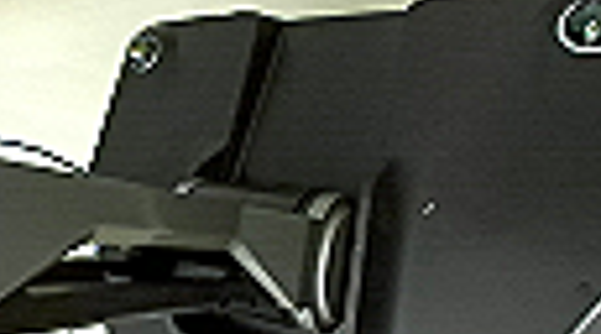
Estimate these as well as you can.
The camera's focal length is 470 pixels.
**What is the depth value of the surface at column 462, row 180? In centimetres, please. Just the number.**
41.9

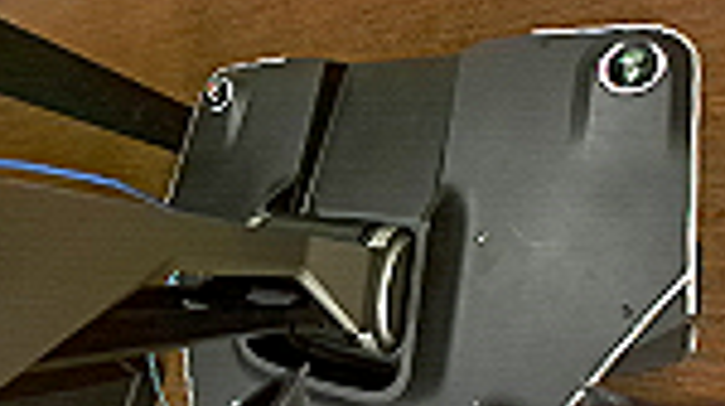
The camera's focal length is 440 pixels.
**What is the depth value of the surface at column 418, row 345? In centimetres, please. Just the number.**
40.9

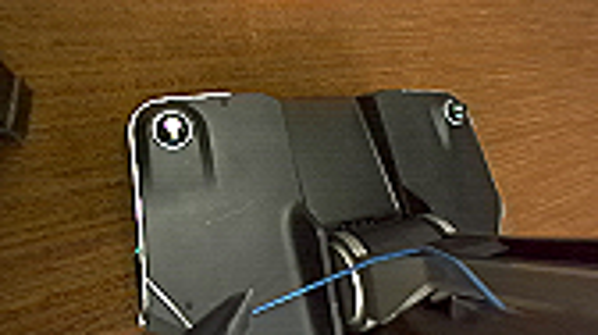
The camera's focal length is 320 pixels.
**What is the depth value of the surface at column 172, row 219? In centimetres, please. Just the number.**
42.1

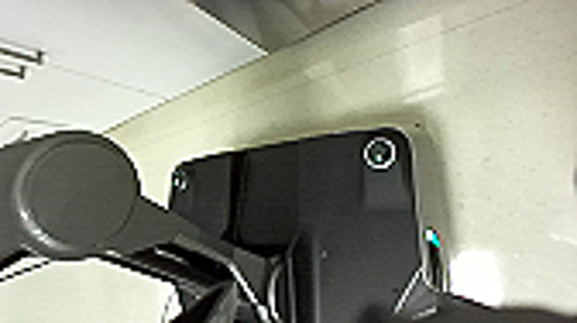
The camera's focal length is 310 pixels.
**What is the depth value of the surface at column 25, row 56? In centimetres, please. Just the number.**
79.0

